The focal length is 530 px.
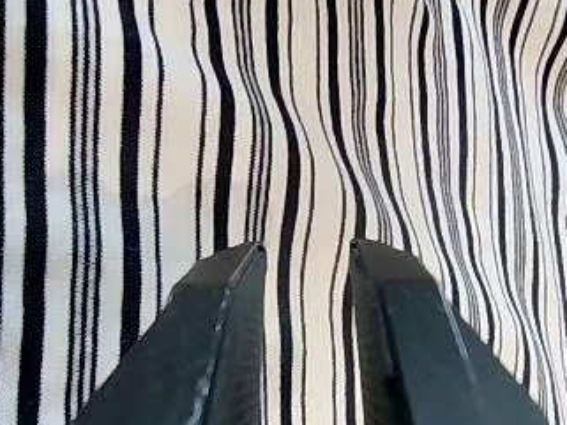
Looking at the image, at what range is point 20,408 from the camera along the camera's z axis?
10.1cm

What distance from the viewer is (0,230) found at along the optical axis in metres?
0.103

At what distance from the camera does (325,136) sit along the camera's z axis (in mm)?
148

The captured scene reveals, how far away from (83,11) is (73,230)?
1.79 inches

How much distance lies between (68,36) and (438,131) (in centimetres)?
11.5

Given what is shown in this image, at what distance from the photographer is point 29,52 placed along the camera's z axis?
0.108 meters

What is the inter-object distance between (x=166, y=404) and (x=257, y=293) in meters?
0.038

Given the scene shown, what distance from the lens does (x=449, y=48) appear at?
18.4 centimetres

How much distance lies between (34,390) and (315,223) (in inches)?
2.90

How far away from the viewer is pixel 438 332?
0.219ft

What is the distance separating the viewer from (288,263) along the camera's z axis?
0.447 ft

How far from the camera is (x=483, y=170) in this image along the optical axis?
0.614 feet

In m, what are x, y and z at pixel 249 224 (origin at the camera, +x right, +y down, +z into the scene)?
(-0.008, 0.003, 0.131)

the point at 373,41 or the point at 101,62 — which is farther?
the point at 373,41

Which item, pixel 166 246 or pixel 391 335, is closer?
pixel 391 335

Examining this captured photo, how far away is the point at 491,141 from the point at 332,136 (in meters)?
0.075

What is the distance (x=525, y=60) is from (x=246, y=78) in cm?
13.3

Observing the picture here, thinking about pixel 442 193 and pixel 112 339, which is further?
pixel 442 193

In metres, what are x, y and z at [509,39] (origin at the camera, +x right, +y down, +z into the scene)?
(0.088, -0.067, 0.205)

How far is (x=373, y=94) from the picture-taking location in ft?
0.530

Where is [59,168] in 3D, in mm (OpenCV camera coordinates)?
(-44, -9, 109)

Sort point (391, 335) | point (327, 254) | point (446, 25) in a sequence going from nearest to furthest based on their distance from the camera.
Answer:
point (391, 335)
point (327, 254)
point (446, 25)

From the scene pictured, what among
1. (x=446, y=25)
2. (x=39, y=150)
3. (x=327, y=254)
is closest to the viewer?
(x=39, y=150)
